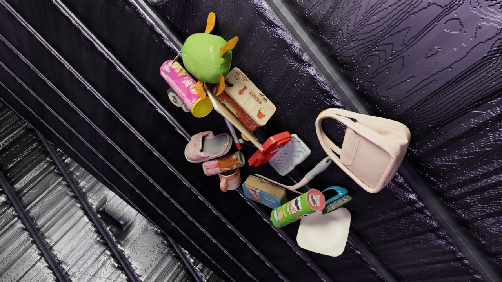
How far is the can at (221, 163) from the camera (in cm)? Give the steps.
Edge pixels: (203, 170), (244, 157)
True span across the view ≈ 15.7 cm
Span in the image = √((244 - 203)² + (170 - 157)²) = 43 px
Focal length ≈ 360 px
Depth = focal length × true span / span in the image = 360 × 15.7 / 43 = 131.4 cm
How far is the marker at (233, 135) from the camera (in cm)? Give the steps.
Edge pixels: (226, 118), (240, 149)
True span across the view ≈ 11.7 cm
Span in the image = √((240 - 226)² + (149 - 118)²) = 34 px
Depth = focal length × true span / span in the image = 360 × 11.7 / 34 = 123.9 cm
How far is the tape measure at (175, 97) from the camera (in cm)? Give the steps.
Edge pixels: (167, 90), (181, 106)
True span across the view ≈ 7.6 cm
Span in the image = √((181 - 167)² + (106 - 90)²) = 21 px
Depth = focal length × true span / span in the image = 360 × 7.6 / 21 = 130.3 cm
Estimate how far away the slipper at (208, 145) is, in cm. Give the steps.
Edge pixels: (184, 152), (232, 137)
True span across the view ≈ 18.2 cm
Span in the image = √((232 - 184)² + (152 - 137)²) = 50 px
Depth = focal length × true span / span in the image = 360 × 18.2 / 50 = 131.0 cm
